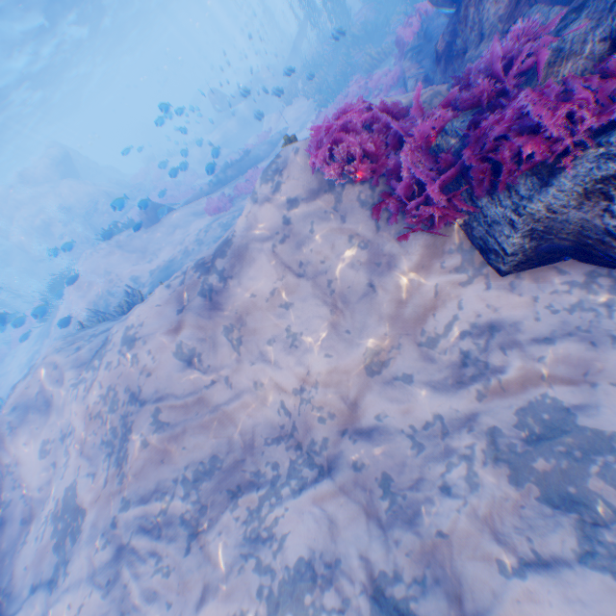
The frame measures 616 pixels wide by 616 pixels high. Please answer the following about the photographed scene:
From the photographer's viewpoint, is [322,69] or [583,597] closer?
[583,597]

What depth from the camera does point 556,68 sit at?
11.2ft

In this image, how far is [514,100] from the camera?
338 centimetres

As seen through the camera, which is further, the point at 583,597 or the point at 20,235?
the point at 20,235

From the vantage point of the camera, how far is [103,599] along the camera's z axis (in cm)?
428

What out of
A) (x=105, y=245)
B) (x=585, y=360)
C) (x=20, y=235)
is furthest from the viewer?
(x=20, y=235)

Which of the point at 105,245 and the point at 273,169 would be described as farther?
the point at 105,245

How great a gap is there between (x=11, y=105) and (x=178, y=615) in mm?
40234

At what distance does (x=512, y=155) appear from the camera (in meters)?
3.50

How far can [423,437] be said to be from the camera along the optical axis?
12.5 ft

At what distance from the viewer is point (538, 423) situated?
3416 mm

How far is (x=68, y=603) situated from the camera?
4.63 metres

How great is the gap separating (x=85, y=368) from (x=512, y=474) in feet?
26.2

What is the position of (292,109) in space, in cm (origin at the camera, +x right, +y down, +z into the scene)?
(-104, -1306, 2023)

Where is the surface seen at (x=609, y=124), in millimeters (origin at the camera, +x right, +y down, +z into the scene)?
(3014, -1831, 3076)

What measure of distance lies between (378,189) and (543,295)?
2.68 metres

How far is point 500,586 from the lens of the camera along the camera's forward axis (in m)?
2.85

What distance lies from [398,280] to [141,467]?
4947 millimetres

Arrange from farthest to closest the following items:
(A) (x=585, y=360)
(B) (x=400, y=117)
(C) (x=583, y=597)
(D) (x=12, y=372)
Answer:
(D) (x=12, y=372) > (B) (x=400, y=117) > (A) (x=585, y=360) > (C) (x=583, y=597)

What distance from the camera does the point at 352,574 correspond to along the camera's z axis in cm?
333

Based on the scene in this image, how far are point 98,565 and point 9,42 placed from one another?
29755 mm

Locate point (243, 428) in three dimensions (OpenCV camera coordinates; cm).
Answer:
(-102, 189, 482)

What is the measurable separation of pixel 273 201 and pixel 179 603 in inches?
229
